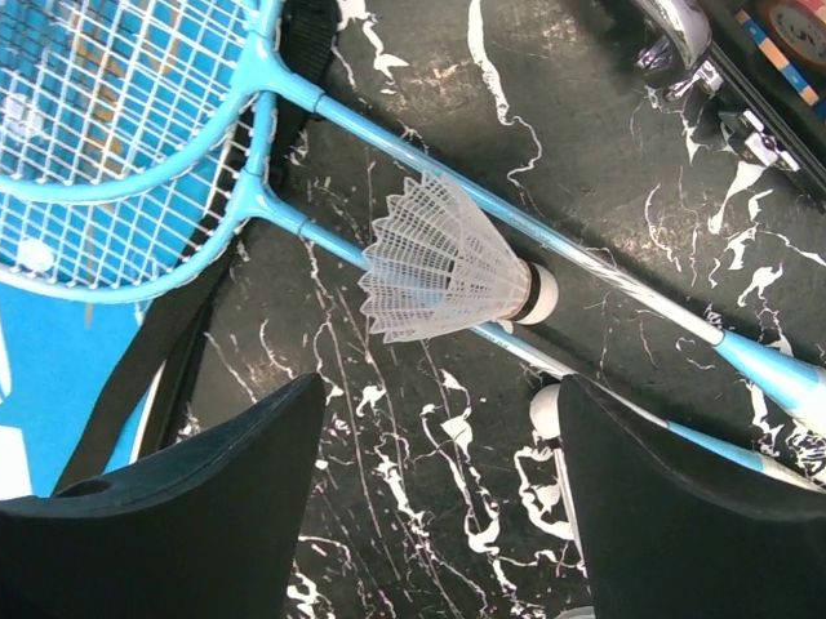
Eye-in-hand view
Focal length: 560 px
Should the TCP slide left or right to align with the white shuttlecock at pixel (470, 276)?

right

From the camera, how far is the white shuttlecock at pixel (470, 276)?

207 mm

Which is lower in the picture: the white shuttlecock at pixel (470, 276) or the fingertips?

the fingertips

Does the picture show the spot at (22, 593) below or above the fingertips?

below

